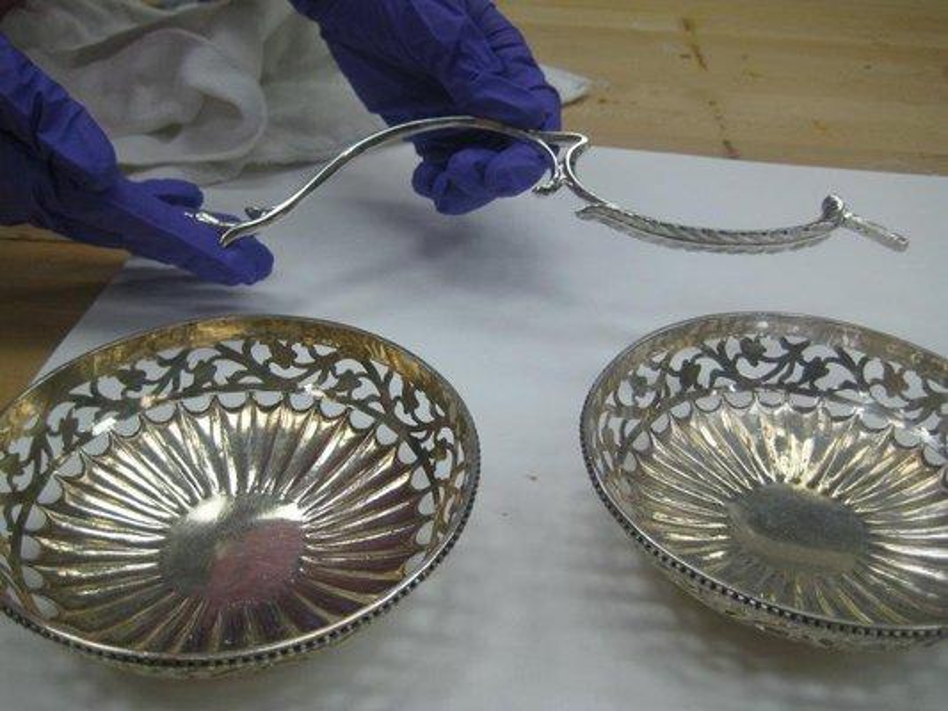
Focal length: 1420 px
(1) Which is farther out, the surface at <200, 103> or the tarnished silver bowl seen at <785, 473>? Format: JSON
Solution: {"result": "surface at <200, 103>"}
(2) Estimate the true distance between the curved silver handle piece seen at <594, 207> and the tarnished silver bowl seen at <785, 473>. Give it in inches. Format: JSON
Solution: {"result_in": 4.0}
(3) Looking at this photo, is the surface at <194, 434> or the surface at <223, 68> farther from where the picture was taken? Format: JSON
Solution: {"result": "surface at <223, 68>"}
(4) How far away from the viewer does the curved silver handle piece sit, in inches? Format: JSON
Solution: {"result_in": 17.6}
